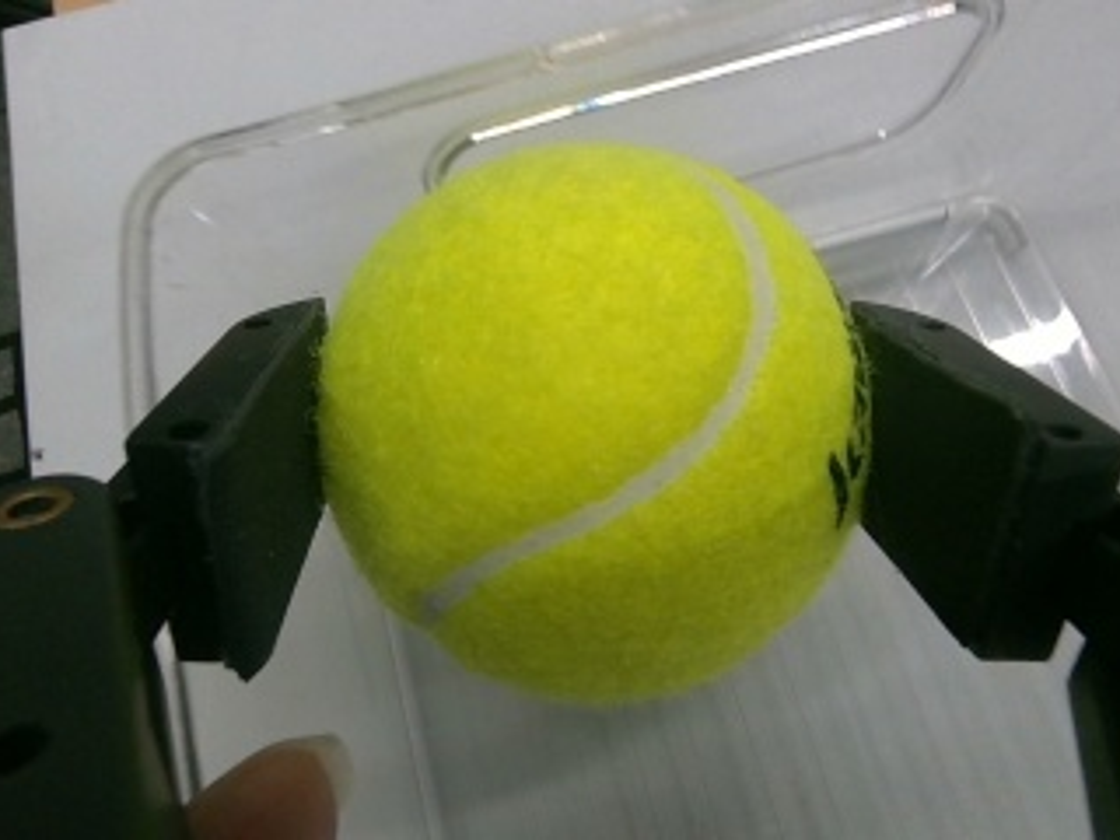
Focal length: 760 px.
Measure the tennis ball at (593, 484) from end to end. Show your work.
Physical size ≈ 6.7 cm
Endpoints: (593, 145), (593, 701)
Size in the image = 701 - 145 = 556 px
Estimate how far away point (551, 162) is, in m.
0.091
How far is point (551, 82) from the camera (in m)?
0.184
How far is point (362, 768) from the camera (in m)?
0.139
